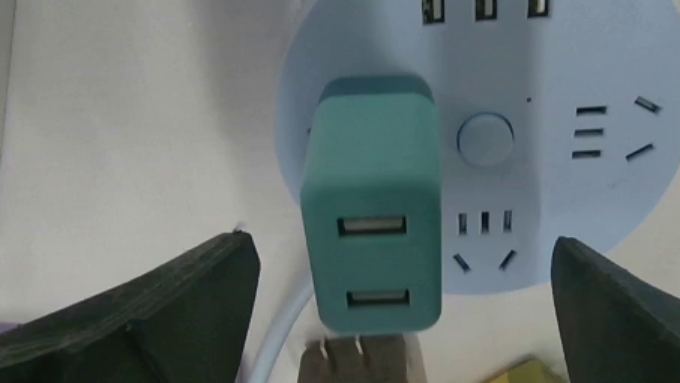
Q1. Which direction, right or left, would you tug the round blue socket hub to get it farther from the middle of the image?
A1. Right

Q2. Cropping in from just one edge, from which edge, bottom or top, would the round blue socket hub survive longer than the teal plug?
A2. Bottom

Q3. If the hand sits mid-frame, which side of it, right or left, has less room to spare because of the round blue socket hub?
A3. Right

Q4. In a y-up frame laid over the photo, is the y component of the offset vector from the teal plug toward the round blue socket hub negative or positive?
A4. Positive

